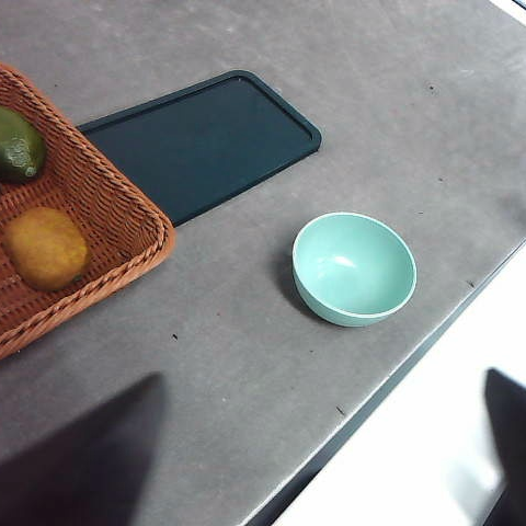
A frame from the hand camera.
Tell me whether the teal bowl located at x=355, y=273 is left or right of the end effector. From what I can see, right.
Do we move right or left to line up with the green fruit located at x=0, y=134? Should be left.
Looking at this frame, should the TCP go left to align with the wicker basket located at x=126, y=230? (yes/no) yes
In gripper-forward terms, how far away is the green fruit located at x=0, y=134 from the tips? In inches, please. 13.5 inches from the fingertips.
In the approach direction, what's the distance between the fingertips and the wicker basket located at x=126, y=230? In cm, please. Still 32.1 centimetres.
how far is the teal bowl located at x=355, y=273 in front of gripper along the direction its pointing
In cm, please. Estimated 37.3 centimetres.
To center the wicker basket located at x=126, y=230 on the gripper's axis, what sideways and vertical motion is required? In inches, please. Go 7.0 inches left and 2.2 inches down.
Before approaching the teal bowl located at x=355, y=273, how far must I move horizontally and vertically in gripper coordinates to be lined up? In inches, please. Go 1.2 inches right and 4.7 inches down.
